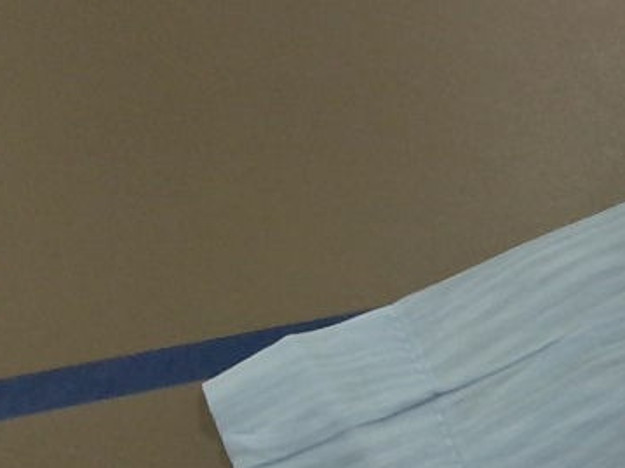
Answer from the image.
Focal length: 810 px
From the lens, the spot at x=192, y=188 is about 217 millimeters away.
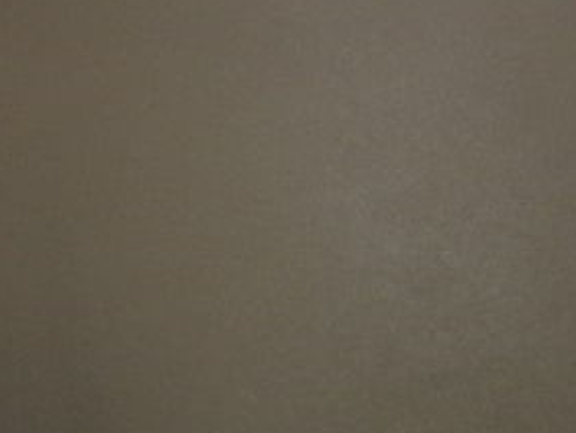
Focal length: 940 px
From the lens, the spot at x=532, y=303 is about 329 millimeters away.
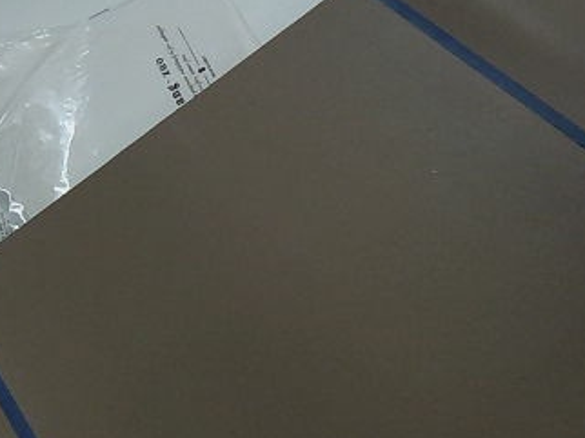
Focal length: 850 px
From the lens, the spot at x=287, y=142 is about 613 millimeters away.
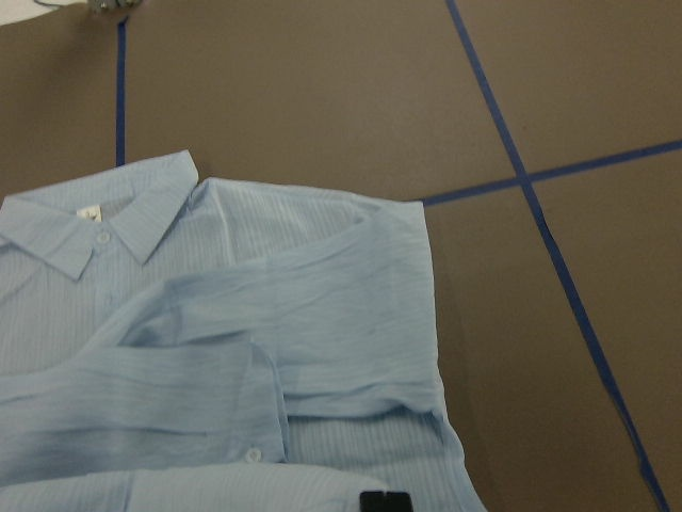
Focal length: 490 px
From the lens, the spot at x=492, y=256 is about 441 millimeters away.
